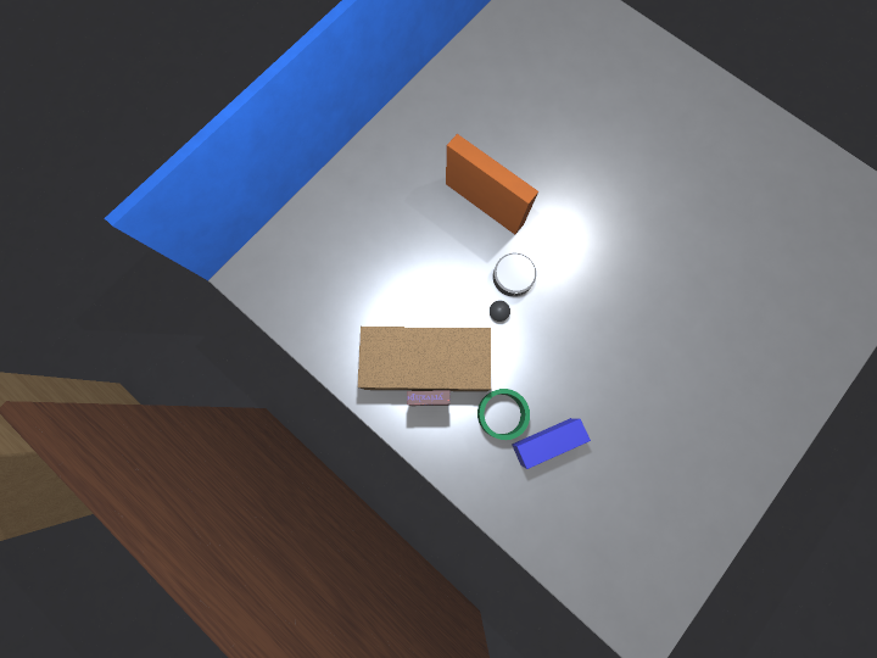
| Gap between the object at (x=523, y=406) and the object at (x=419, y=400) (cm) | 6 |
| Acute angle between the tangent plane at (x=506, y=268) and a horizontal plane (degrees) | 0 |
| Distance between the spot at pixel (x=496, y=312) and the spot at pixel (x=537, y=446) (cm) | 26 |
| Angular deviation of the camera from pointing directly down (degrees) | 11 |
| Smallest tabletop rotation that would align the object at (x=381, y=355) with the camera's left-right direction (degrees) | 1 |
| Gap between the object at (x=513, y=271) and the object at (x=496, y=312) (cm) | 2 |
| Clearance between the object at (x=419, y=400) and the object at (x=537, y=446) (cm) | 14 |
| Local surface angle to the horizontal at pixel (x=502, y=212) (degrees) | 90 |
